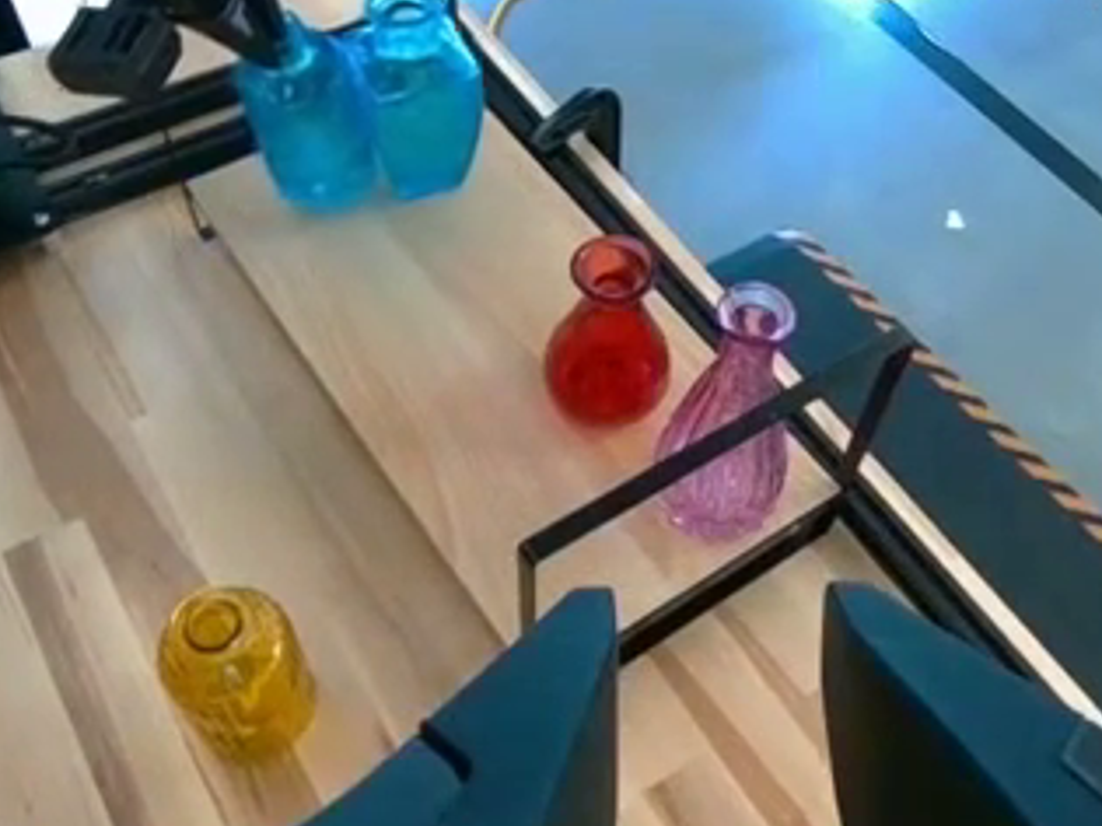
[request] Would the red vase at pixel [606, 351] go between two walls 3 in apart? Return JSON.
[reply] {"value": true}
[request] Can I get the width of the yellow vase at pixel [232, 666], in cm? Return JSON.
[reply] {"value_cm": 5.5}
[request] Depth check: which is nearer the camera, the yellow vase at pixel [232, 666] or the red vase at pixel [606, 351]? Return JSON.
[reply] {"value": "yellow vase"}
